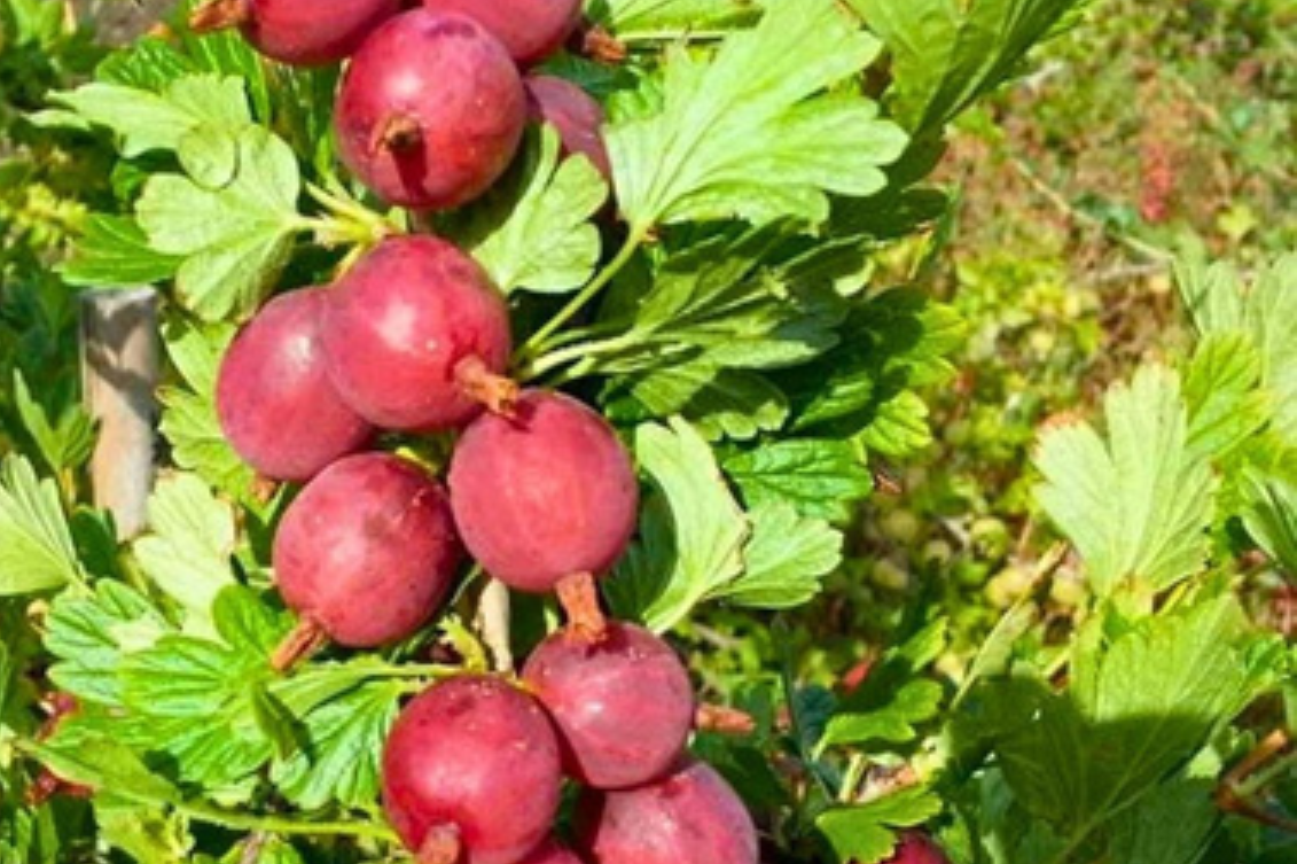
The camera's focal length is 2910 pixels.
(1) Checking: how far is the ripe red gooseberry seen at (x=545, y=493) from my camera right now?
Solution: Maybe 28.4 cm.
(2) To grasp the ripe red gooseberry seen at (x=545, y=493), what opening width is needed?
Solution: My estimate is 1.8 cm.
